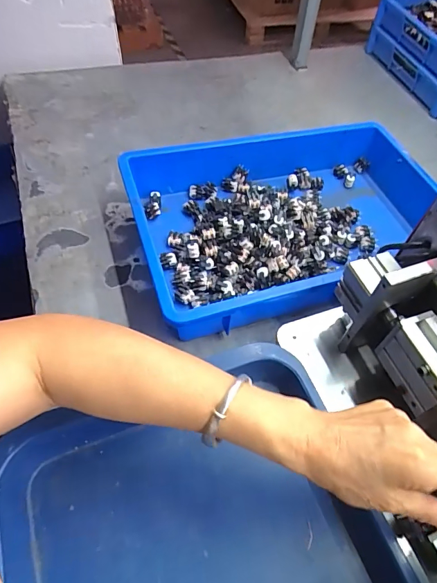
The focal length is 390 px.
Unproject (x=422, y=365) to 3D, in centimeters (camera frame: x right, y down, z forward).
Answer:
(17.1, 6.2, 31.4)

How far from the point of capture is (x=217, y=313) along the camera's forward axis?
412mm

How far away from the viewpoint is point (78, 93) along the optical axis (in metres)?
0.801

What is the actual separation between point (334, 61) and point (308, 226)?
20.19 inches

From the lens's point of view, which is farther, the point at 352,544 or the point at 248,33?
the point at 248,33

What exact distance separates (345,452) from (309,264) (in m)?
0.305

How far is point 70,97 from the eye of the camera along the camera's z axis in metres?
0.780

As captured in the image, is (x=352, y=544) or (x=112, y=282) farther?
(x=112, y=282)

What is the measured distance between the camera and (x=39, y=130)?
0.722 meters

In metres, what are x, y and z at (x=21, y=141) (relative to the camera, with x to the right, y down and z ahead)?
(-0.334, -0.256, 0.698)

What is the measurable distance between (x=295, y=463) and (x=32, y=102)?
0.808m

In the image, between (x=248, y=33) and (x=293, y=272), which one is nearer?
(x=293, y=272)

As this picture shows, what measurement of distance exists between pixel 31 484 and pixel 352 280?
34.2 cm

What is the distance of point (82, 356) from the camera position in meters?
0.267

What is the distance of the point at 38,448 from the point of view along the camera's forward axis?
0.352 metres

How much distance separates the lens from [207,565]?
12.55 inches

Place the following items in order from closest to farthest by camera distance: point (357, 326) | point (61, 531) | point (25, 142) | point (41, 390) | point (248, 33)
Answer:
point (41, 390) < point (61, 531) < point (357, 326) < point (25, 142) < point (248, 33)

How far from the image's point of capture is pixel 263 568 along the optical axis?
321mm

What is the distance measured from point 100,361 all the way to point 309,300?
0.275 meters

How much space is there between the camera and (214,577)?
31.5 cm

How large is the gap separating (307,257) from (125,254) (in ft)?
0.823

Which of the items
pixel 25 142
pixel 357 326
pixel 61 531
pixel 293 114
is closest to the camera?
pixel 61 531

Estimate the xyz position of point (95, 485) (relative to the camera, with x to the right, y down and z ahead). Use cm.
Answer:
(-10.8, 17.3, 35.4)
